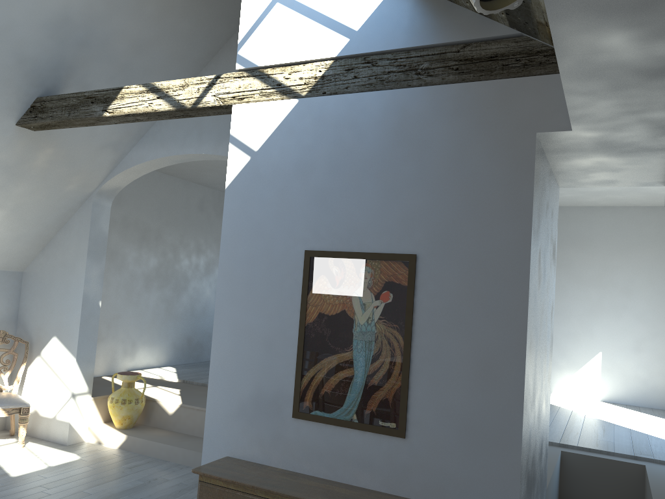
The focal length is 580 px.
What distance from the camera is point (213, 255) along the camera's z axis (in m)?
9.93

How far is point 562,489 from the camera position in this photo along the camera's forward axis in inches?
217

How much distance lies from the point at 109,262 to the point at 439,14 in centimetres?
599

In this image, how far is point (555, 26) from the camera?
1.93 m

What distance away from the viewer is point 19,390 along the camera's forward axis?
258 inches

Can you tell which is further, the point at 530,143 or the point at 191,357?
the point at 191,357

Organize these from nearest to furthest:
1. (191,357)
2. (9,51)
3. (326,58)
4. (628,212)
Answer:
(326,58), (9,51), (628,212), (191,357)

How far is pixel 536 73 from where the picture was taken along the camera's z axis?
3.17 m

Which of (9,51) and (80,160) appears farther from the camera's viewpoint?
(80,160)

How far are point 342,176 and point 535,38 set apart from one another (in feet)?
4.40

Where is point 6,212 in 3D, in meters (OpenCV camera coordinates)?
(-3.31, -0.37, 5.85)

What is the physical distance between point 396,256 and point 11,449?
486 cm

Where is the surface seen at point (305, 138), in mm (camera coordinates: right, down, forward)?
(-175, -721, 3749)

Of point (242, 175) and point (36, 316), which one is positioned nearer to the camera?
point (242, 175)

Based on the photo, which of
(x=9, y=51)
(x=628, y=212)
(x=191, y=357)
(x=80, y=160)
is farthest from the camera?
(x=191, y=357)

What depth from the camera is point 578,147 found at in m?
3.35

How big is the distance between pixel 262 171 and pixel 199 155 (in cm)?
220

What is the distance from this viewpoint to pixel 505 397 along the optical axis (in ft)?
10.0

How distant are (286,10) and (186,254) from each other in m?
5.99

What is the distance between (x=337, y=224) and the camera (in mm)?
3586

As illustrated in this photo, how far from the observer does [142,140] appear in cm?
611

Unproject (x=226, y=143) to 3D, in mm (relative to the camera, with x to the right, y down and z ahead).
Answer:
(-1037, -1030, 5622)

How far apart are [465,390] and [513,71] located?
1.79 m
